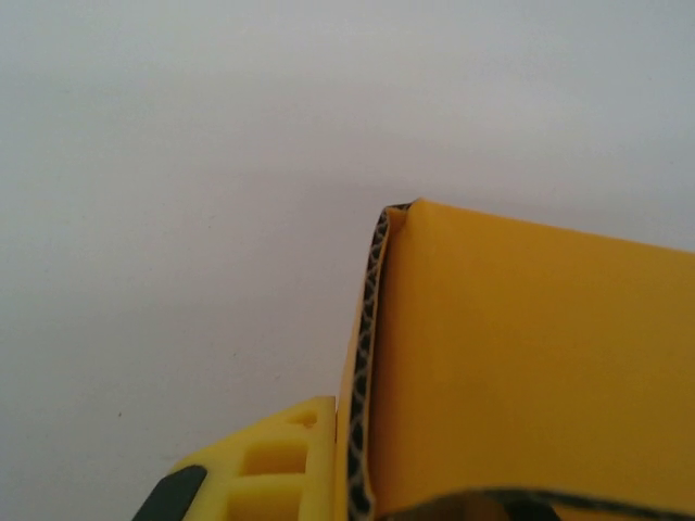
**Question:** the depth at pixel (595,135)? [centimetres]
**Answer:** approximately 20.6 centimetres

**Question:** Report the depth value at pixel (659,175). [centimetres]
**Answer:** approximately 20.1 centimetres

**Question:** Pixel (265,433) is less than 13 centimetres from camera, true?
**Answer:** yep

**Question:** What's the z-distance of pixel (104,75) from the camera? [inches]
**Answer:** approximately 6.9 inches

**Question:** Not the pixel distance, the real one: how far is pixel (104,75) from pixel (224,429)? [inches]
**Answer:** approximately 5.9 inches

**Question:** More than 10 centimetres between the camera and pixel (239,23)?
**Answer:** yep

